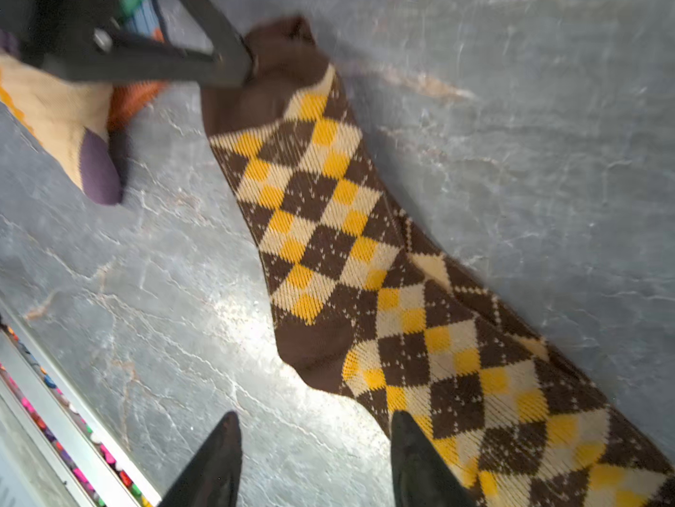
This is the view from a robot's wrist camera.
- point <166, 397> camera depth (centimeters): 21.2
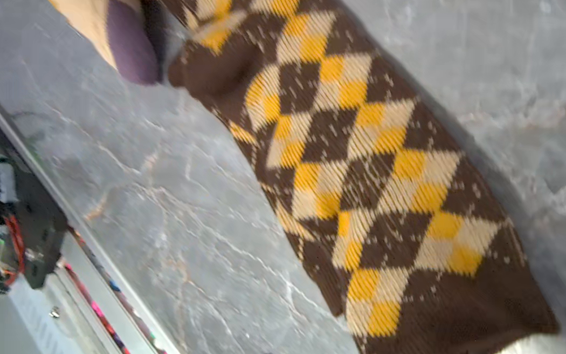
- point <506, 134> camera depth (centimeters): 12.4
